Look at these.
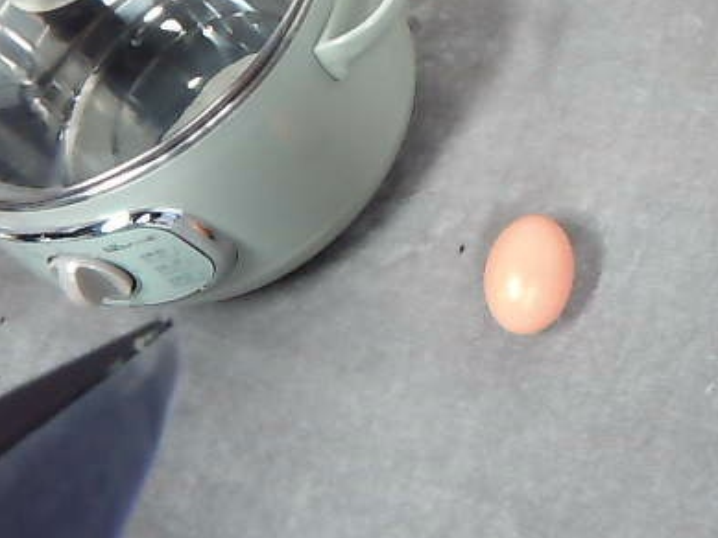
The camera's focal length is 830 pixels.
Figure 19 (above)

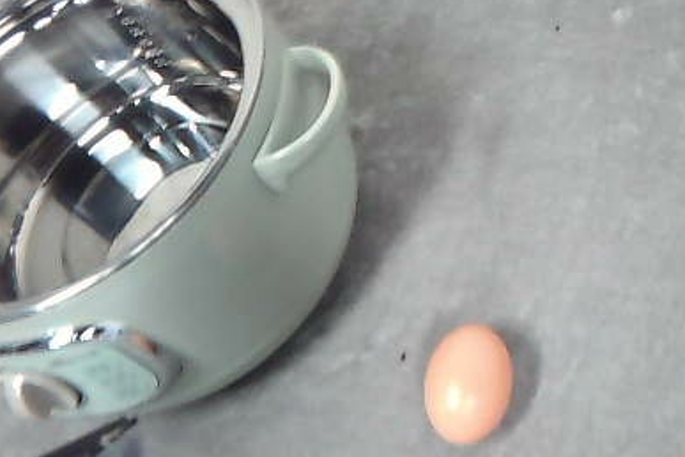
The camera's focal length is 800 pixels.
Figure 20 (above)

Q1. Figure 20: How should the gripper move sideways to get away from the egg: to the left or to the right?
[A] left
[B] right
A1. A

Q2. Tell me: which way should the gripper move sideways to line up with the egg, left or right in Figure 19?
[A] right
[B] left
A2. A

